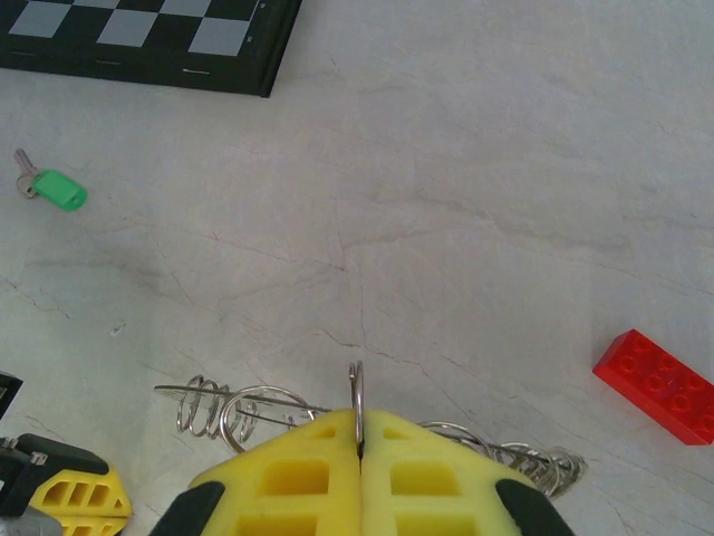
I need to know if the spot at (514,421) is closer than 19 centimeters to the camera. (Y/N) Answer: N
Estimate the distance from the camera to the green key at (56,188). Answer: The image puts the green key at (56,188) at a depth of 33.9 centimeters.
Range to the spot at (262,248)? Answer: The spot at (262,248) is at a depth of 31.7 centimeters.
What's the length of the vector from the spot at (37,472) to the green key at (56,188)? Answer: The 3D distance between the spot at (37,472) and the green key at (56,188) comes to 23.0 centimeters.
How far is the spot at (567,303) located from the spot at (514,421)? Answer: The distance of the spot at (567,303) from the spot at (514,421) is about 8.7 centimeters.
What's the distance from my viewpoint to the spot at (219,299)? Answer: From where the picture was taken, the spot at (219,299) is about 30.2 centimeters away.
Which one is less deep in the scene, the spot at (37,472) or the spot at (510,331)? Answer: Comparing how far the spot at (37,472) and the spot at (510,331) are from the camera, the nearer is the spot at (37,472).
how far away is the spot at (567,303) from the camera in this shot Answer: The camera is separated from the spot at (567,303) by 29.1 centimeters.
